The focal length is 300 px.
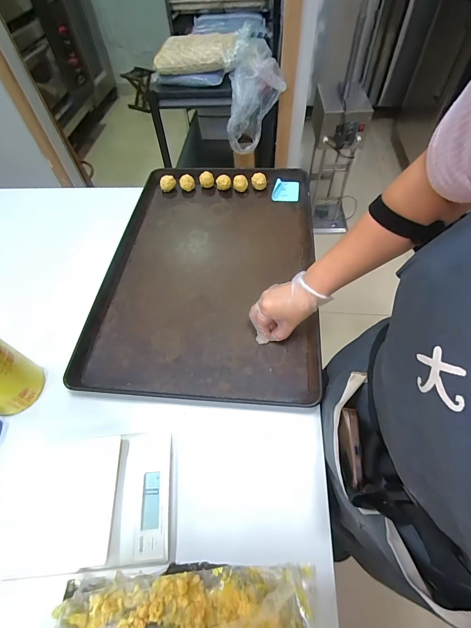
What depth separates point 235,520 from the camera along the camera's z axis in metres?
0.390

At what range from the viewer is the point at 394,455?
257 millimetres

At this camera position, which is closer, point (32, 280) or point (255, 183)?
point (255, 183)

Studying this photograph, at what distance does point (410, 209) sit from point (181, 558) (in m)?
0.491

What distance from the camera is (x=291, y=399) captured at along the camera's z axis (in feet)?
1.518

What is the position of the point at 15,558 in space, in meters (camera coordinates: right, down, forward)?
(-0.271, 0.301, 0.373)

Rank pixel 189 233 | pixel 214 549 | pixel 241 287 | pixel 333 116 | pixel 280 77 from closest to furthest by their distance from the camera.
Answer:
pixel 214 549
pixel 241 287
pixel 189 233
pixel 280 77
pixel 333 116

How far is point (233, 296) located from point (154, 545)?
0.397 m

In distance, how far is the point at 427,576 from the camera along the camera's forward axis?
0.291 m

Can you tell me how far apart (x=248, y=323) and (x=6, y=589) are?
0.463 meters

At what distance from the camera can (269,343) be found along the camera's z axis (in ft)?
1.710

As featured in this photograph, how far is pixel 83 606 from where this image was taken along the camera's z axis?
0.294 m

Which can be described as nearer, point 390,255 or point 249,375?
point 390,255

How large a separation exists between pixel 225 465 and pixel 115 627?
0.191 metres

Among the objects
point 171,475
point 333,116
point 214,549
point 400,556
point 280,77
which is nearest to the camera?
point 400,556

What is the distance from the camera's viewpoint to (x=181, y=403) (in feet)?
1.529

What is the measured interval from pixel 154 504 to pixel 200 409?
5.22 inches

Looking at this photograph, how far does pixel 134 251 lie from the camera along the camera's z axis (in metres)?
0.671

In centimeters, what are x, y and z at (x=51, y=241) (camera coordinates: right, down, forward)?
(-53.0, -20.8, 87.2)

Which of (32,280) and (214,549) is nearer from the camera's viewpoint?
(214,549)

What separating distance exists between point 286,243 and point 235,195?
0.689ft

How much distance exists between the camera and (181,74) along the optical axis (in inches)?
50.19

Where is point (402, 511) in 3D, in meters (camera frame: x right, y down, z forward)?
(0.158, 0.187, 0.287)
